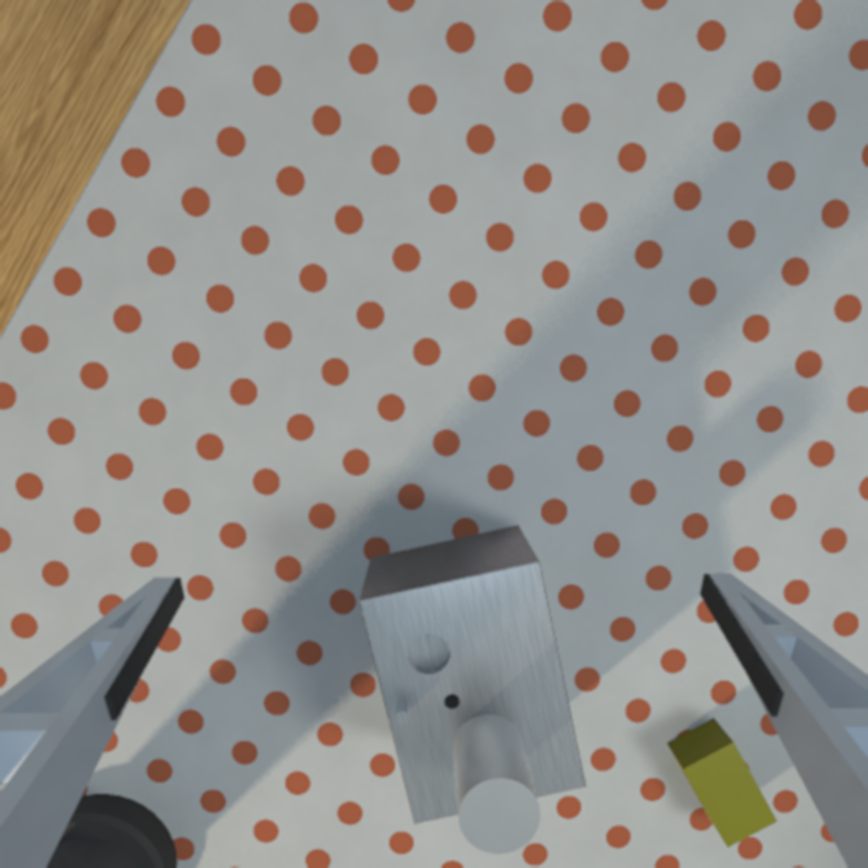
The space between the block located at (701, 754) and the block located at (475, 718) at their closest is 7.2 cm.
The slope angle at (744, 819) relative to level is 0°.
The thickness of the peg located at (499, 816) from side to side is 3.5 cm.
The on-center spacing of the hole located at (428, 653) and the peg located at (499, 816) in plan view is 5.8 cm.
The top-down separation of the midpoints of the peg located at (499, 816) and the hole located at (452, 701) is 3.1 cm.
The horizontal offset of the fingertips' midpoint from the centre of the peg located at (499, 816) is 15.2 cm.
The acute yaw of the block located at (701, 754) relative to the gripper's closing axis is 61°.
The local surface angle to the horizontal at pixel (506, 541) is 90°.
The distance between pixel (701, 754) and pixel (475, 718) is 15.6 cm.
